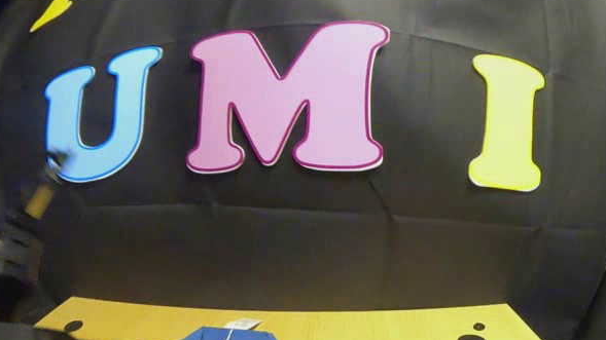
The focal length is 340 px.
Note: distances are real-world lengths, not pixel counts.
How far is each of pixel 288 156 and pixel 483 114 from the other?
0.36m

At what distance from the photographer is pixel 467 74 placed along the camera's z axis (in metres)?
0.54

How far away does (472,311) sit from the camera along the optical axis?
0.58m

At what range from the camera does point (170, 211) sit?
25.85 inches

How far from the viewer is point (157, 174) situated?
64.6 cm

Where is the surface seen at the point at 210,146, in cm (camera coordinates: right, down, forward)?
(-17.6, -5.8, 61.9)

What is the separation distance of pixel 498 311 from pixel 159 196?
2.584 ft

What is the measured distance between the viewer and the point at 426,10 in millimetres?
548

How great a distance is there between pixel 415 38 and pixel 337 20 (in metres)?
0.14

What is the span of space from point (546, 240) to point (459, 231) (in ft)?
0.72

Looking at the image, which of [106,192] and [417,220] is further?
[106,192]

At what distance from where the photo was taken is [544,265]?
1.859ft

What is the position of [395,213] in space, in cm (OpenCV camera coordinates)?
(17.0, 8.8, 58.9)

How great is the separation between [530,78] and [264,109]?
19.94 inches

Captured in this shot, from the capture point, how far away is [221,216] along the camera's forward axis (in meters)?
0.64

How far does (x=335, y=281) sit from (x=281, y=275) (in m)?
0.11

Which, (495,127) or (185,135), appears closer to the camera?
(495,127)

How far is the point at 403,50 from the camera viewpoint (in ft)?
1.82

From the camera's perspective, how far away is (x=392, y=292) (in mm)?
626

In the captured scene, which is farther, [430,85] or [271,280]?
[271,280]

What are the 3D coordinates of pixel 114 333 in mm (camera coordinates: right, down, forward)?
(-450, 354, 574)
